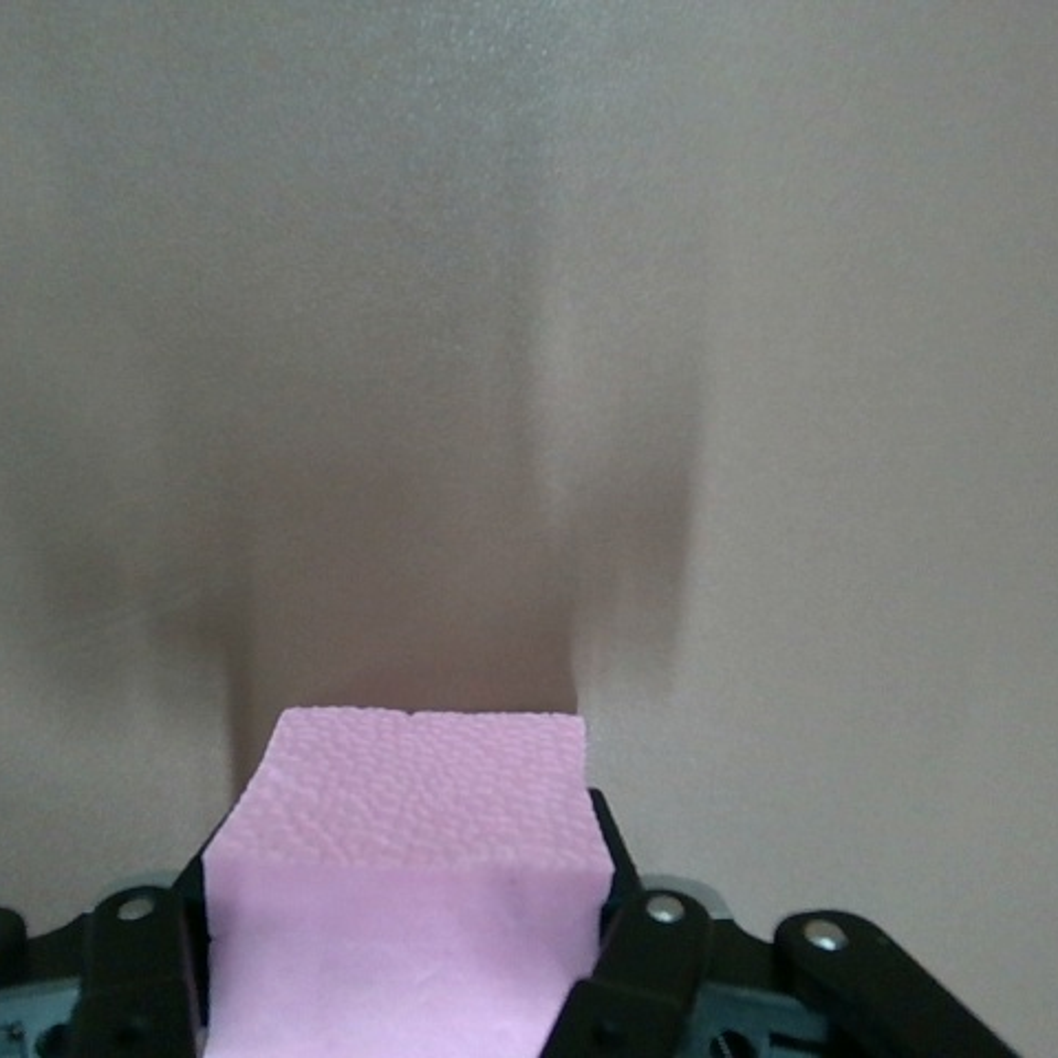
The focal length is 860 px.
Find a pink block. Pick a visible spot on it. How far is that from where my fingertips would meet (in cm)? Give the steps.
Where the fingertips would meet: at (422, 861), depth: about 16.4 cm
Pink block: at (408, 869), depth: about 11.8 cm
Ahead = object depth - fingertip depth = 11.8 - 16.4 = -4.6 cm
Right of the fingertips: about 0.1 cm
Down from the fingertips: about -1.7 cm
Straight-line distance = sqrt(ahead^2 + right^2 + down^2) = sqrt((-4.6)^2 + 0.1^2 + (-1.7)^2) = 4.9 cm
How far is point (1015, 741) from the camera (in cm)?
18.3
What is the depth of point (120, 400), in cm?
15.7
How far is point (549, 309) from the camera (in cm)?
15.9
